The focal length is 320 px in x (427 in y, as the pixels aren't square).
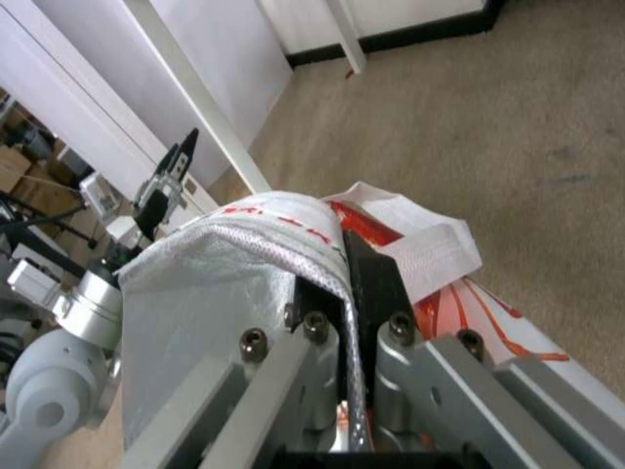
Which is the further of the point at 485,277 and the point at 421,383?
the point at 485,277

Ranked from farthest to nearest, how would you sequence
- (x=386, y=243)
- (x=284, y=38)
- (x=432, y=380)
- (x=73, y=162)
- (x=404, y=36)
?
(x=73, y=162) → (x=284, y=38) → (x=404, y=36) → (x=386, y=243) → (x=432, y=380)

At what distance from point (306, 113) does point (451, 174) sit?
67.8 cm

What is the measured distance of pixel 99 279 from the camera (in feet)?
1.25

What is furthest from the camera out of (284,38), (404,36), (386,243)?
(284,38)

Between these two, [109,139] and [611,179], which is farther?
[109,139]

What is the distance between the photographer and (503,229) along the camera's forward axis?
61.2 centimetres

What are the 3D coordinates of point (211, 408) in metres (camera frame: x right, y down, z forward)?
(-0.022, 0.029, 0.071)

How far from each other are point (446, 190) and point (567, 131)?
24.1 centimetres

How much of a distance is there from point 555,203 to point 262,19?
122.4cm

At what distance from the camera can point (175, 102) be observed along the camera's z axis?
1.23 metres

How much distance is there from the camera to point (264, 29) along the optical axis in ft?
4.53

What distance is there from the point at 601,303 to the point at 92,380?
0.71 metres

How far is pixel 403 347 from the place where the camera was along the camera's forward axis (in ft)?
0.28

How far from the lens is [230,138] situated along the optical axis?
0.89 m

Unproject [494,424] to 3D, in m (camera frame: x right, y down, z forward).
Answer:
(0.035, 0.027, 0.060)

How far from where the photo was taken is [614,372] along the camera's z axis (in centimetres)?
43.2

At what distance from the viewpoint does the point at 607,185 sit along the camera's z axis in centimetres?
54.2

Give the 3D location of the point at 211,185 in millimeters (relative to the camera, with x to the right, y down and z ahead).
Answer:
(-455, -174, 1439)

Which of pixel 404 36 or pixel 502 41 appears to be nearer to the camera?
pixel 502 41

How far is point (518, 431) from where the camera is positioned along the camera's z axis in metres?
0.06

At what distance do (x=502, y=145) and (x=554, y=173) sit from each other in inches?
4.68

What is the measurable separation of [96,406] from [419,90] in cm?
93.4
